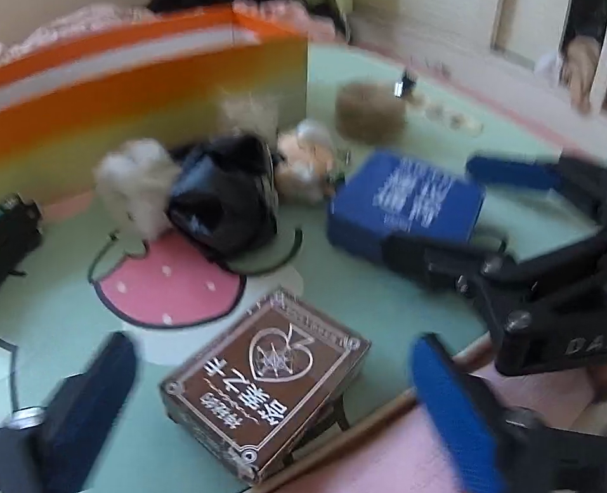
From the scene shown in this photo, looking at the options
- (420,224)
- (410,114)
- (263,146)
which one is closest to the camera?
(420,224)

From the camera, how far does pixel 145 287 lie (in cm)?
16.3

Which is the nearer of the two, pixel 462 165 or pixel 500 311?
pixel 500 311

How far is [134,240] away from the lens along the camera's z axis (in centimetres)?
18.2

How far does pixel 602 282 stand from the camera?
10.1cm

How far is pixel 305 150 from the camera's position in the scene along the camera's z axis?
0.661 ft

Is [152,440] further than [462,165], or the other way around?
[462,165]

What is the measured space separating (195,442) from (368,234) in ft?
0.334

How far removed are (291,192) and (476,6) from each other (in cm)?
92.9

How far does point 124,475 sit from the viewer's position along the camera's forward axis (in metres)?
0.104

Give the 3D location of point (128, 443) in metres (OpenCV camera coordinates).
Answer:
(-0.059, 0.069, 0.113)

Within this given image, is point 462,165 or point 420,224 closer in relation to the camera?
point 420,224

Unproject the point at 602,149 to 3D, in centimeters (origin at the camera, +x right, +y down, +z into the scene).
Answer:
(68.5, -21.0, 67.6)

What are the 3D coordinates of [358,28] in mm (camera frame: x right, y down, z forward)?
(187, -685, 1096)

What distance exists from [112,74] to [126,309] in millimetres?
123

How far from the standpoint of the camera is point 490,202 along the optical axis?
0.707 ft

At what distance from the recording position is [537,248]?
189 millimetres

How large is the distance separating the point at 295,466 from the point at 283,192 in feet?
0.439

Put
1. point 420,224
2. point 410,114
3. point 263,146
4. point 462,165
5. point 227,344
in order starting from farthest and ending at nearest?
point 410,114, point 462,165, point 263,146, point 420,224, point 227,344

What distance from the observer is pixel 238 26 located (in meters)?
0.302

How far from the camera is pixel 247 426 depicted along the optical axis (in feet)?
0.329

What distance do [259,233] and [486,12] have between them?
954 mm

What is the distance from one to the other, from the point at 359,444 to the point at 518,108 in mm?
964
